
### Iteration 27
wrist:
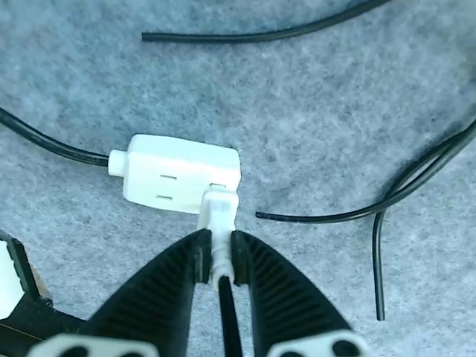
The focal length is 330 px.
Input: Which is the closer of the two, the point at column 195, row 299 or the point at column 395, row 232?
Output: point at column 395, row 232

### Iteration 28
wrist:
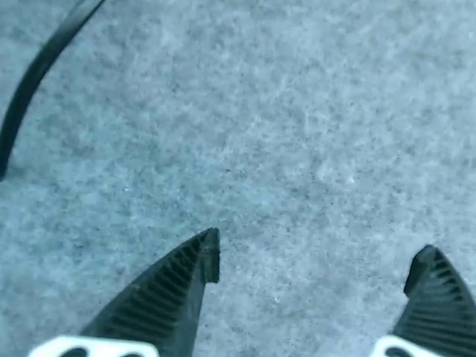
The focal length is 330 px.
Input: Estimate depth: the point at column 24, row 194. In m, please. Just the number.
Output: 0.126

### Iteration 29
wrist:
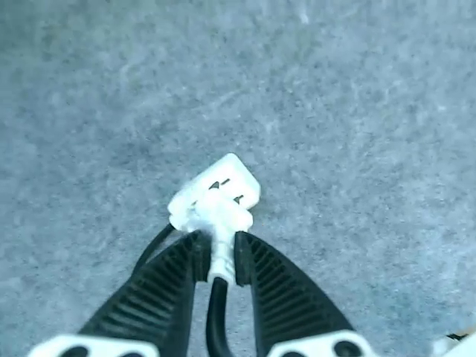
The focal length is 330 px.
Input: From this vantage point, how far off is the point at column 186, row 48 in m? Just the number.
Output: 0.178
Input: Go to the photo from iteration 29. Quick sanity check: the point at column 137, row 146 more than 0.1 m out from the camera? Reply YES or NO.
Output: YES
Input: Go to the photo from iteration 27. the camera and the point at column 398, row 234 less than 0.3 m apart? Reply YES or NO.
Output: YES
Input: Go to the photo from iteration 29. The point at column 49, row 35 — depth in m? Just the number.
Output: 0.180
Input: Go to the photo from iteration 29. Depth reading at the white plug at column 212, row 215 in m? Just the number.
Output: 0.147
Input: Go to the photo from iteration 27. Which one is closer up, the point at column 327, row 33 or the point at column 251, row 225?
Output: point at column 327, row 33
